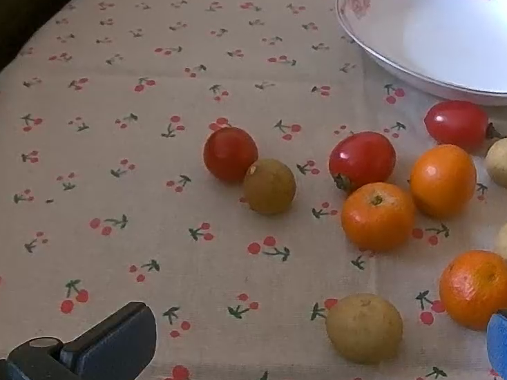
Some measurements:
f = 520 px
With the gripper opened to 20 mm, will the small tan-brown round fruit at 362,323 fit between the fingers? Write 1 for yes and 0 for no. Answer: 0
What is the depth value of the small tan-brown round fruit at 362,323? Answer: About 200 mm.
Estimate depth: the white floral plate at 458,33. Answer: About 379 mm.
